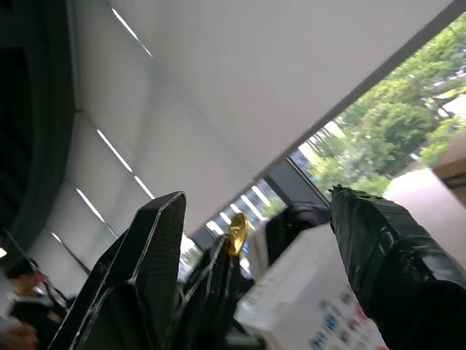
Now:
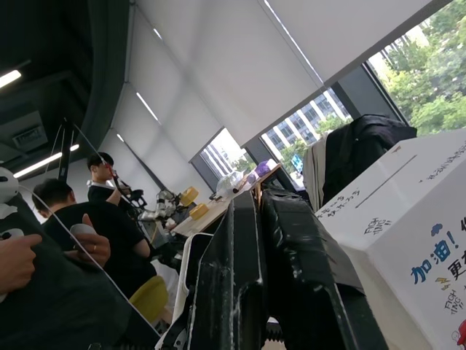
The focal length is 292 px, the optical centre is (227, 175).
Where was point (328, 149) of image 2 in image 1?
[268, 235]
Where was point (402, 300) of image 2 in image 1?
out of view
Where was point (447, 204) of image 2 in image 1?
[338, 285]
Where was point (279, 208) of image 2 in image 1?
on the gripper
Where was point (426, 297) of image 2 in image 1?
out of view
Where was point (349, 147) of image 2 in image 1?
[285, 232]
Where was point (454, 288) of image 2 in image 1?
out of view
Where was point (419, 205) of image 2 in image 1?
[316, 289]
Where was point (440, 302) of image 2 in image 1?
out of view
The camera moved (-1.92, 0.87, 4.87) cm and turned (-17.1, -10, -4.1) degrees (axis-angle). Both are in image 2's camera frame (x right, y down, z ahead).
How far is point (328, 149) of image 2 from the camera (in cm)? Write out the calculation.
In image 1: (268, 235)
Lens distortion: small
With the camera's turn undone = (268, 235) rotated by (17.1, 10, 4.1) degrees = (319, 152)
Parallax in x = 319 − 328 = -9 px, too small to triangulate
Estimated depth ≈ 104.1 cm
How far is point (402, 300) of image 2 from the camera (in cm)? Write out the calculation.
In image 1: out of view, so can't triangulate
Estimated depth ≈ 20.0 cm
